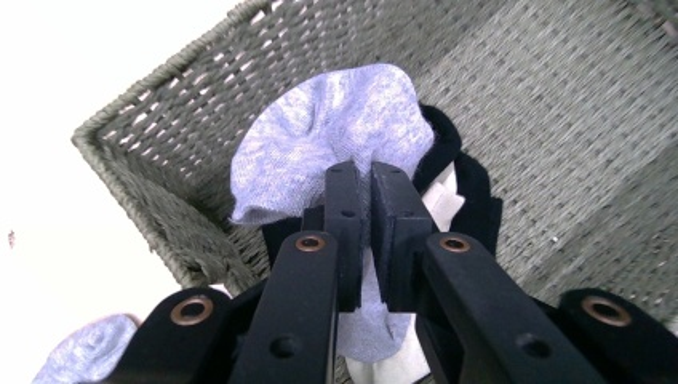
**With the spot at [152, 74] as zero, what's the depth of the spot at [491, 77]?**
11.2 cm

**With the spot at [330, 124] as zero, what's the depth of the spot at [87, 247]?**
12.4 cm

**How far is the spot at [482, 152] from where the picture was taken?**
26.6 cm

**I want to know how far the spot at [531, 117] is from the spot at [207, 165].**
25.1 cm

